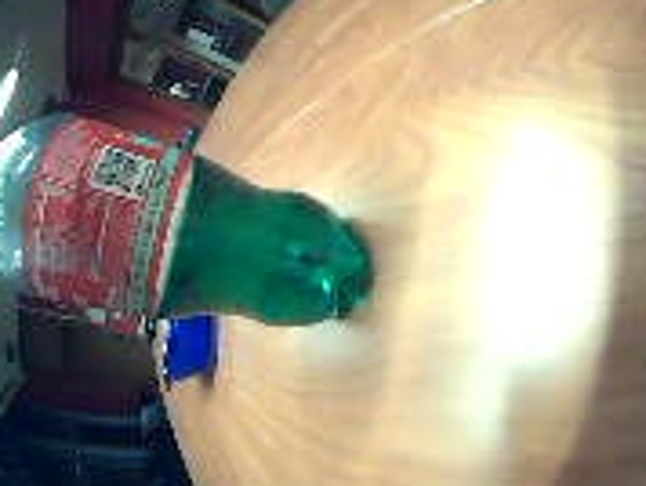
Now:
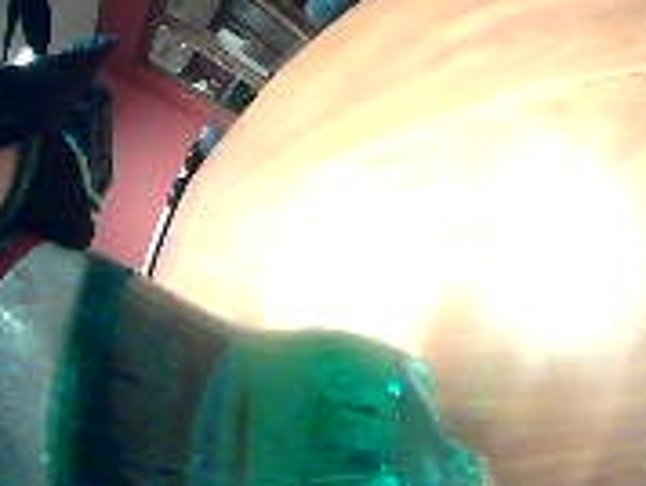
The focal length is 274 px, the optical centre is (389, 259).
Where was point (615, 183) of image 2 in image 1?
[349, 144]
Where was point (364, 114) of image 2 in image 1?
[269, 118]
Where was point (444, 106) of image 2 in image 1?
[299, 109]
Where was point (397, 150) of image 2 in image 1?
[276, 145]
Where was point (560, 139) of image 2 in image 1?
[335, 122]
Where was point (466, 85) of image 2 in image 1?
[311, 90]
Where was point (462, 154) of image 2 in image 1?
[298, 143]
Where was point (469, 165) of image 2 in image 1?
[299, 149]
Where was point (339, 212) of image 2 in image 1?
hidden
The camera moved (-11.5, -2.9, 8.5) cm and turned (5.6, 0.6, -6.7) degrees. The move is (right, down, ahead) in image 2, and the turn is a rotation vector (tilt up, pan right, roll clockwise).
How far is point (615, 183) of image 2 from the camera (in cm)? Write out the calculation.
In image 1: (349, 144)
Lens distortion: too large to triangulate
Estimated depth ≈ 9.2 cm
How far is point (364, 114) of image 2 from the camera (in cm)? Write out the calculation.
In image 1: (269, 118)
Lens distortion: too large to triangulate
Estimated depth ≈ 24.5 cm
